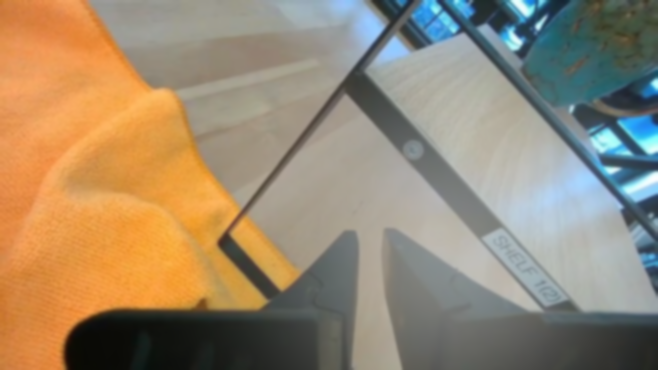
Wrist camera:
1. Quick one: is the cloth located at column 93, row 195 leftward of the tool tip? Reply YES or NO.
YES
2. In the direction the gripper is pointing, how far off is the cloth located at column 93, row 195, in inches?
2.4
